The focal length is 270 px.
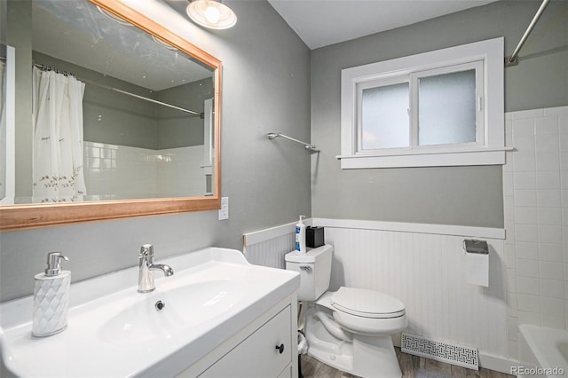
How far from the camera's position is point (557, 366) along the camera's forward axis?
1.29 metres

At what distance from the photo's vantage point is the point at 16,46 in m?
0.73

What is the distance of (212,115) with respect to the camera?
4.38 feet

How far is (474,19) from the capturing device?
6.15ft

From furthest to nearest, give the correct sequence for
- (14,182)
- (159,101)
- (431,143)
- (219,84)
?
(431,143)
(219,84)
(159,101)
(14,182)

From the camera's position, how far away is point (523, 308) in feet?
5.57

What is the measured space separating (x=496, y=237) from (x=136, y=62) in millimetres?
2215

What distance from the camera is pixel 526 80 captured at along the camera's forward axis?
1.73 metres

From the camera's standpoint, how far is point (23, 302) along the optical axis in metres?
0.69

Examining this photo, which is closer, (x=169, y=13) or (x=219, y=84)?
(x=169, y=13)

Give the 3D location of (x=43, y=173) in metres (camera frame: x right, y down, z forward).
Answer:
(-0.68, -0.04, 0.77)

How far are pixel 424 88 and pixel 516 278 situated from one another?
56.5 inches

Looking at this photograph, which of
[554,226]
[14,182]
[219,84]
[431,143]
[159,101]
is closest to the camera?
[14,182]

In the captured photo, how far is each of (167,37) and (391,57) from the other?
170 cm

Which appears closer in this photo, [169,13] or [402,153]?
[169,13]

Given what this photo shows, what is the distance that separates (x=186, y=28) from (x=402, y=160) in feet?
5.38

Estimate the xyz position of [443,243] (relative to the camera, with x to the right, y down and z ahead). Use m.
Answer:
(1.11, 0.38, 1.91)

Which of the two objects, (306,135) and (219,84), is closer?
(219,84)

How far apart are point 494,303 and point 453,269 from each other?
0.97 ft

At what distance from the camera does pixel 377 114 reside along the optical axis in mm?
2275

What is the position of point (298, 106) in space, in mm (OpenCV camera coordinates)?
(117, -661, 2184)

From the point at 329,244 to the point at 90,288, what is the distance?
176 centimetres

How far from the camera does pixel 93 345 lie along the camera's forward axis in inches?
22.9
